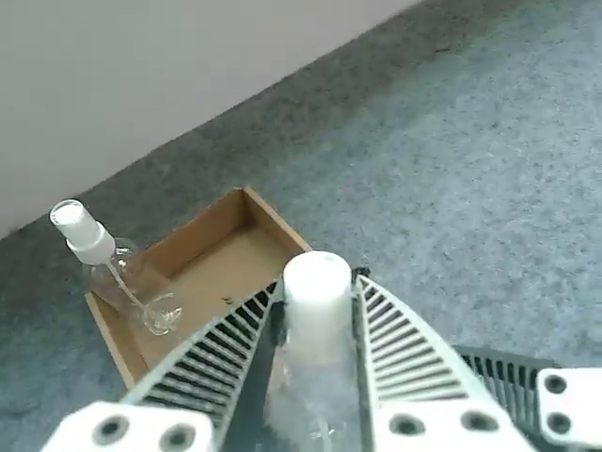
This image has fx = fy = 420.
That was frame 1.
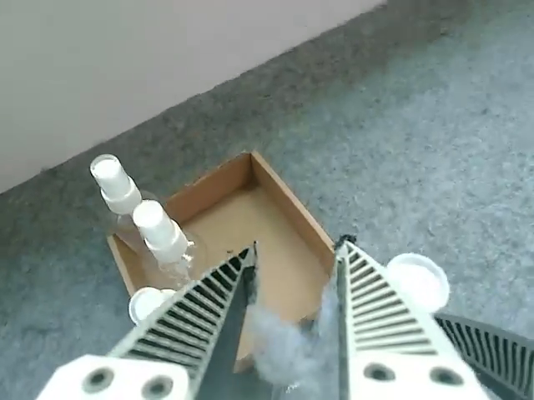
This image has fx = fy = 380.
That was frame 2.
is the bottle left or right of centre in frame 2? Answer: left
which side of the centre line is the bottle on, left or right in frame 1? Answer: left
